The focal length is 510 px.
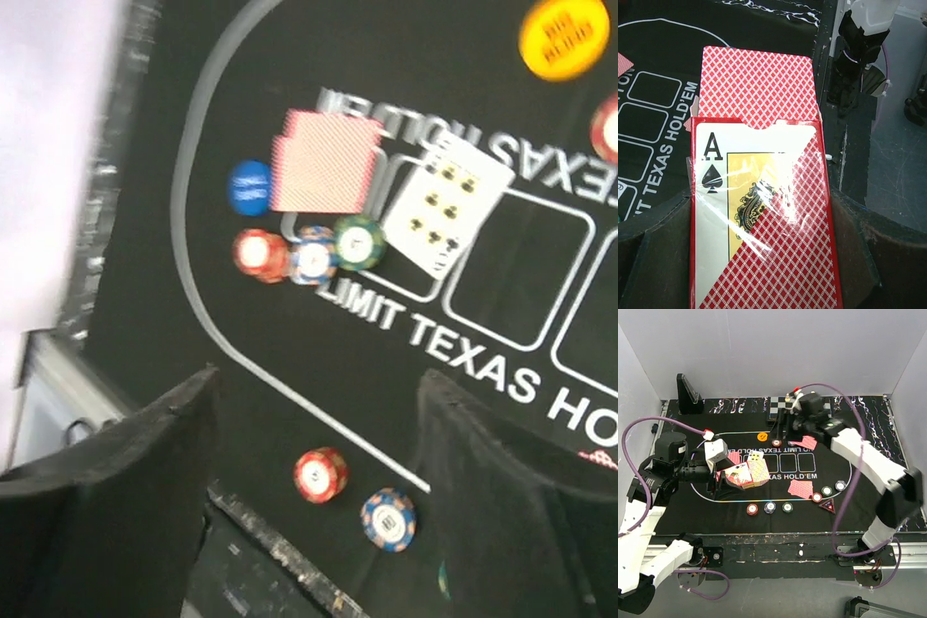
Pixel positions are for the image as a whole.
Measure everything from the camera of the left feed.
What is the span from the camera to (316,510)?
437mm

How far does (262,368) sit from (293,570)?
0.190 meters

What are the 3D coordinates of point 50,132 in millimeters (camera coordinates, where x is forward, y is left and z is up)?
(629, 318, 218)

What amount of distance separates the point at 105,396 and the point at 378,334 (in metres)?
0.399

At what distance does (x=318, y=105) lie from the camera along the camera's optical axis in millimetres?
419

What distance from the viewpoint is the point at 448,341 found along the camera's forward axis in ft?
1.178

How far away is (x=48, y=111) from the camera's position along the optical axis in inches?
24.25

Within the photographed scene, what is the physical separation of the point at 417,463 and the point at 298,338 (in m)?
0.144

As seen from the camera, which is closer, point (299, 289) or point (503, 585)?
point (503, 585)

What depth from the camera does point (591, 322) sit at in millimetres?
303

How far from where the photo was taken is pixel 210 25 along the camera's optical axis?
19.40 inches

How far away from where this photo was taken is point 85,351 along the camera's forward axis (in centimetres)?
65.1

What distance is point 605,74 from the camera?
294mm

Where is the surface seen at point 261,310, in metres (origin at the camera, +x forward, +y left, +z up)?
(0.467, 0.044, -0.002)

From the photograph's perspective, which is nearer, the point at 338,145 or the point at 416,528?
the point at 416,528

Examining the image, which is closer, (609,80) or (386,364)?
(609,80)

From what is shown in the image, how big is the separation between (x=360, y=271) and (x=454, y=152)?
112mm
